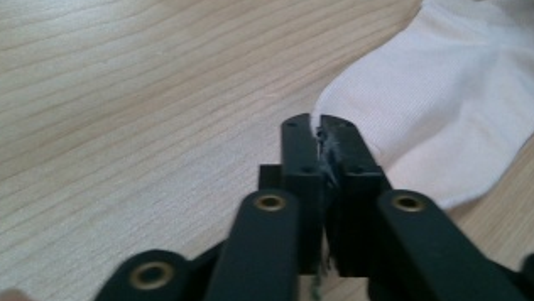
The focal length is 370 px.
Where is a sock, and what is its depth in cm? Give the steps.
Position in the image: (446, 97)
Edge pixels: (398, 36), (515, 155)
Apparent size = sqrt((515 - 398)^2 + (155 - 36)^2) = 167 px
Actual size ≈ 7.4 cm
Depth = focal length * actual size / apparent size = 370 * 7.4 / 167 = 16.4 cm
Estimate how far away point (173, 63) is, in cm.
13.9
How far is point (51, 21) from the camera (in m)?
0.14
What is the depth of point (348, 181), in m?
0.07
